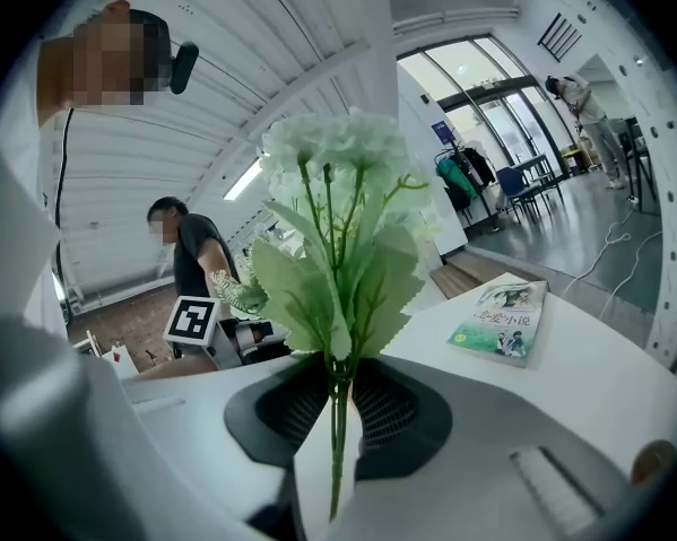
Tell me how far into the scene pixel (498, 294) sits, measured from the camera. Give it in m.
0.301 metres
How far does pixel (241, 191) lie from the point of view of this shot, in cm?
218.8 centimetres
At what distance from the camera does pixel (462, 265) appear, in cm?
193.0 centimetres
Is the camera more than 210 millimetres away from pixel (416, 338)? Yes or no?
Yes
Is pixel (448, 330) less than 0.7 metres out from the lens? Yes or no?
Yes
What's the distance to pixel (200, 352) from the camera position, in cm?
15.2 centimetres
